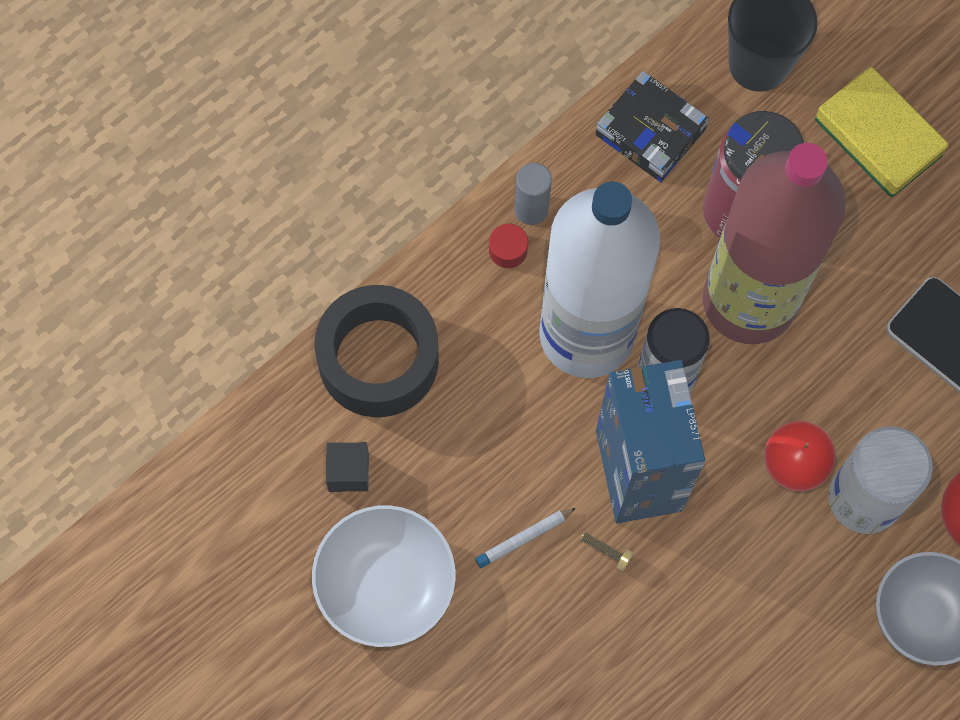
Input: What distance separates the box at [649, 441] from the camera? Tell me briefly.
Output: From the lens, the box at [649, 441] is about 5.0 feet away.
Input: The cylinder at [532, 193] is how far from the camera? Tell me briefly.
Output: The estimated depth of the cylinder at [532, 193] from the camera is 5.6 feet.
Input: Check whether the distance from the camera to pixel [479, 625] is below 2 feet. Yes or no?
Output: No
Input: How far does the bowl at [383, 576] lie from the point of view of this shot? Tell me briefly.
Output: The bowl at [383, 576] is at a depth of 5.5 feet.
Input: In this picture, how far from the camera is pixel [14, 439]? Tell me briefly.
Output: Pixel [14, 439] sits 8.2 feet from the camera.
